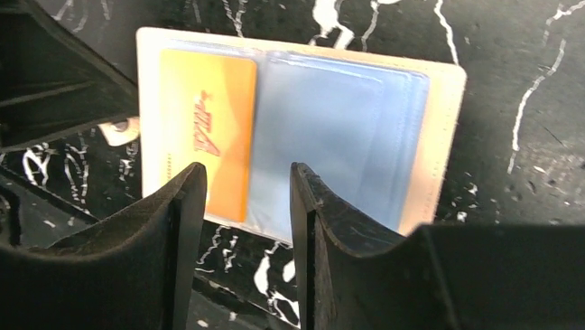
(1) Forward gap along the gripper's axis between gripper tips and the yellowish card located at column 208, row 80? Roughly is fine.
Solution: 0.06 m
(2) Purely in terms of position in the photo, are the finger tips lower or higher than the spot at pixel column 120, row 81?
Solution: Lower
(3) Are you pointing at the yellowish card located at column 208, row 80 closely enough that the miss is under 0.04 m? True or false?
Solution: True
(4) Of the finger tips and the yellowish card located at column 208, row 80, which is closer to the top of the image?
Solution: The yellowish card located at column 208, row 80
